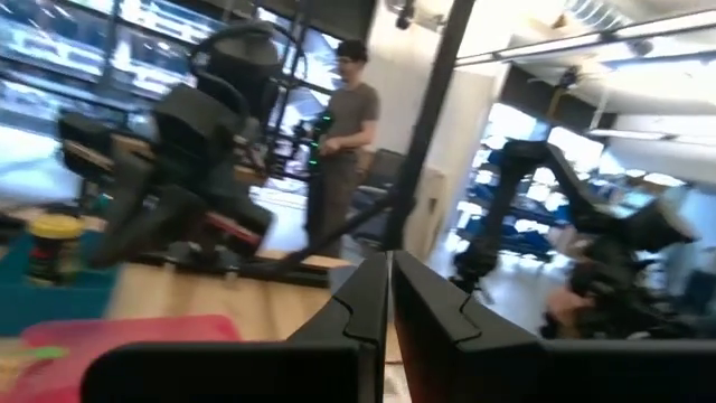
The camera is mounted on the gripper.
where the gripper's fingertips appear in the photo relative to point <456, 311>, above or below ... Above
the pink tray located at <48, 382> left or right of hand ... Left
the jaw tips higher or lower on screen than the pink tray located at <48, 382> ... Higher
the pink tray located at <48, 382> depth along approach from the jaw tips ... 12.1 centimetres
